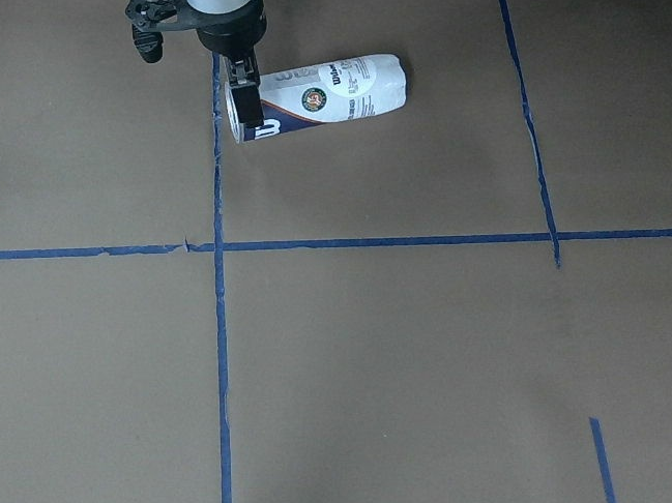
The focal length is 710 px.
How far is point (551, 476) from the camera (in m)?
0.747
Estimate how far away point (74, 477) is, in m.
0.727
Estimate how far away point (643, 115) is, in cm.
93.0
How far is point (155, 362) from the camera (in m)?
0.779
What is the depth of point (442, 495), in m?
0.736
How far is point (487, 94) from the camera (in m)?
0.930
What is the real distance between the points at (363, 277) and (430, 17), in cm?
38.2
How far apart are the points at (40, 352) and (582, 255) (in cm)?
63.3
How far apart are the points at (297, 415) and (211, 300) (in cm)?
15.6
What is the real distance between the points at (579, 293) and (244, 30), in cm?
49.1
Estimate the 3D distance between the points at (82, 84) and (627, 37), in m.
0.737
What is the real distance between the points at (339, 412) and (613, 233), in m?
0.397
